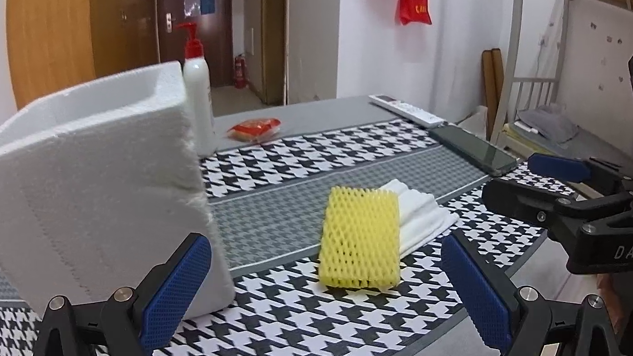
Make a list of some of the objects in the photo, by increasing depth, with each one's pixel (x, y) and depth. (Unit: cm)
yellow foam net: [360, 246]; 22.6 cm
white cloth: [422, 219]; 27.6 cm
white pump bottle: [195, 72]; 34.5 cm
black smartphone: [494, 161]; 37.9 cm
red snack packet: [258, 130]; 43.4 cm
white remote control: [427, 120]; 51.1 cm
gray pillow: [550, 121]; 121.0 cm
red fire extinguisher: [240, 76]; 354.2 cm

